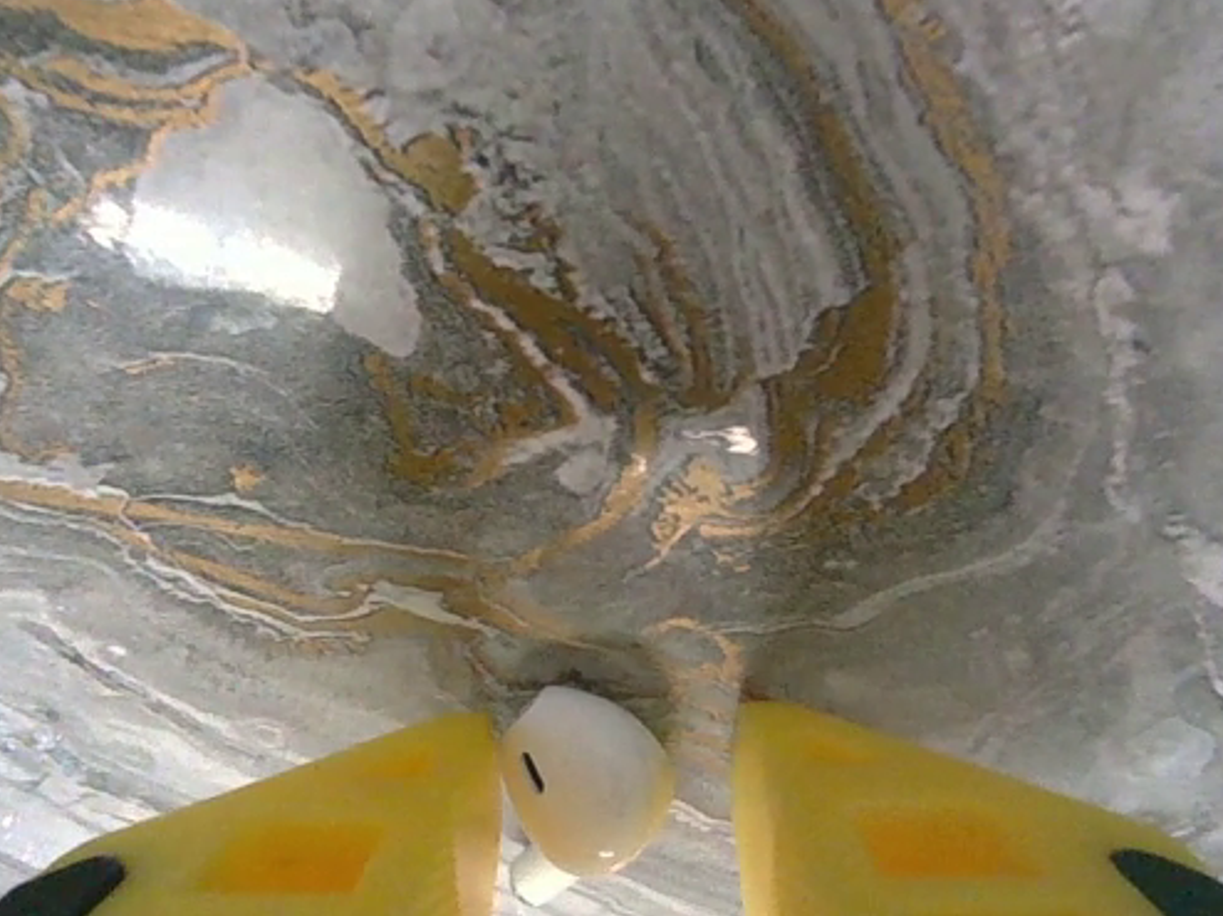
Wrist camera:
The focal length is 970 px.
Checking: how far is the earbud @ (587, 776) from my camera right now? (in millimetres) 87
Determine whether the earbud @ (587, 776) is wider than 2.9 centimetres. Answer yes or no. No.
